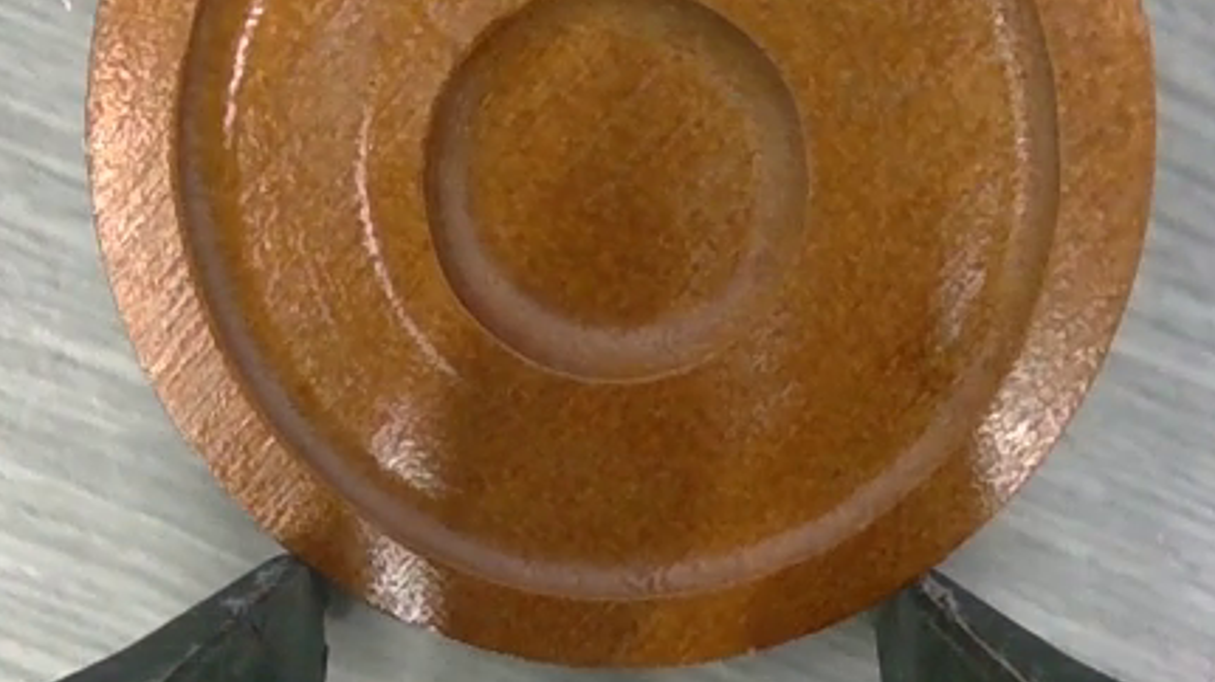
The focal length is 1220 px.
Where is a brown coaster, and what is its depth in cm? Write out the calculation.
Pixel: (624, 52)
Edge pixels: (97, 209), (1145, 209)
Size in pixels = 1145 - 97 = 1048 px
Actual size ≈ 10.7 cm
Depth = focal length · actual size / size in pixels = 1220 · 10.7 / 1048 = 12.5 cm
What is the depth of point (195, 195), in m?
0.12
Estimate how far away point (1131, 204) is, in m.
0.12
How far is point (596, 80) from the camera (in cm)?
12.7
